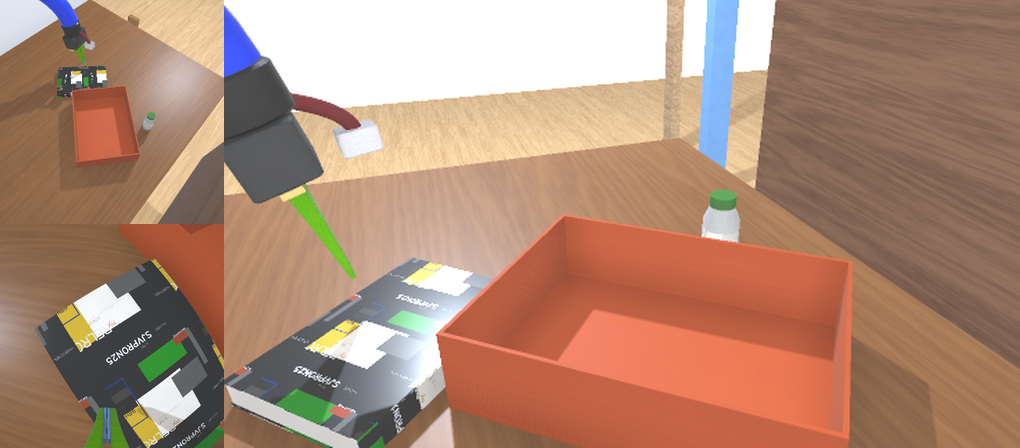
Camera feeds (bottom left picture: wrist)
if the hand moves 1.9 cm straight ahead, does it still fall short of the bin
Reply YES or NO.
Answer: YES
Is the bin left or right of the robot hand?
Answer: Right, I think.
Which vertical way does the arm shift, in its camera's picture, to aim straight at the bin?
Answer: Direction: up.
